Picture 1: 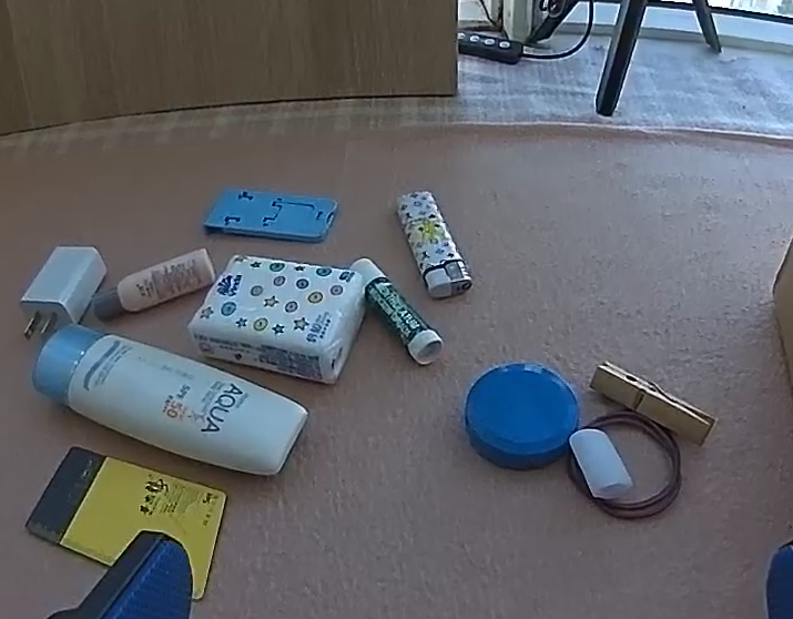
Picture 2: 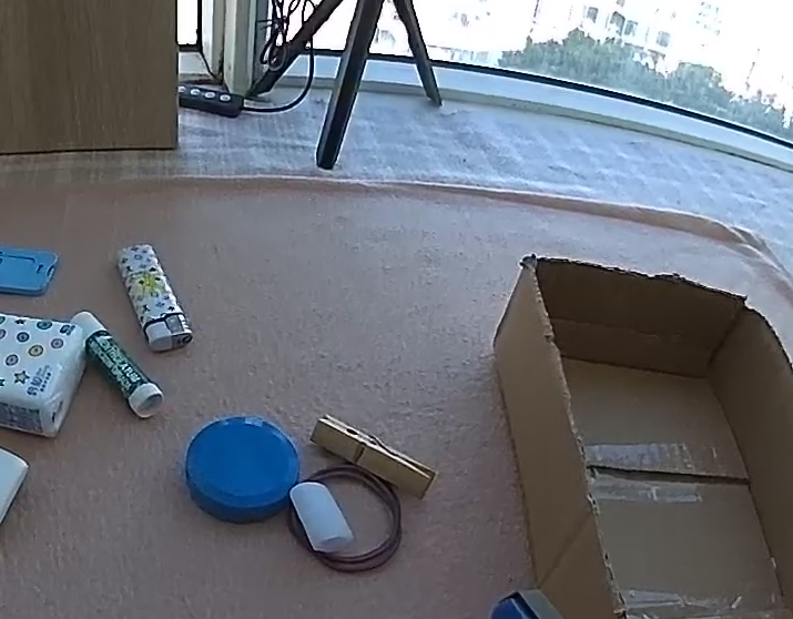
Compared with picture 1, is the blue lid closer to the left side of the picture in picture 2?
yes
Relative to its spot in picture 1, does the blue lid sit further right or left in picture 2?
left
